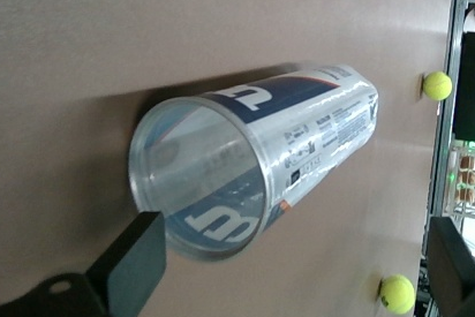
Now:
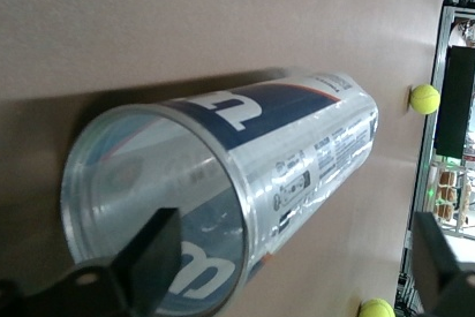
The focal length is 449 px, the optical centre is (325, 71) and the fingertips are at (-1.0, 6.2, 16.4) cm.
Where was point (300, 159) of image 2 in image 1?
[304, 131]
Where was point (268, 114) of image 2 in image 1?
[276, 99]
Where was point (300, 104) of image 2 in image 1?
[305, 91]
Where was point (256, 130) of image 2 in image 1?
[267, 110]
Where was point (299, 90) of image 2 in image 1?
[304, 80]
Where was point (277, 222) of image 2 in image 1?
[289, 177]
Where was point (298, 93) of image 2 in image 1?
[303, 83]
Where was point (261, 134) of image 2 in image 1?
[271, 112]
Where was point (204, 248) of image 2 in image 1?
[237, 210]
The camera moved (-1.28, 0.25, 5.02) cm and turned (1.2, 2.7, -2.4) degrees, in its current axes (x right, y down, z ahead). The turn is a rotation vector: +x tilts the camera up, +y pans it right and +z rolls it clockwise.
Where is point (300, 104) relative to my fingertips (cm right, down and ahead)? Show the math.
Same point in image 1: (305, 91)
Lens distortion: small
With the camera's turn undone = (305, 91) rotated by (-1.2, -2.7, 2.4) degrees = (283, 99)
Parallax in x = 283 - 300 = -17 px
Pixels from centre = 283 - 325 = -42 px
Depth = (focal length × move right - pixels from centre × move ahead) / parallax = (449 × (-1.28) - (-42) × 5.02) / (-17) = (-574.72 - (-210.84)) / (-17) = -363.88 / (-17) = 21.4 cm
Right of the camera = (x - centre x) × depth / focal length = (300 - 325) × 21.4 / 449 = -1.2 cm
Down from the camera = (y - centre y) × depth / focal length = (104 - 71) × 21.4 / 449 = 1.6 cm
From the fingertips = (right, down, depth) - fingertips = (-1.2, 1.6, 21.4) - (-1.0, 6.2, 16.4) = (-0.2, -4.6, 5.0) cm
Between the fingers? no
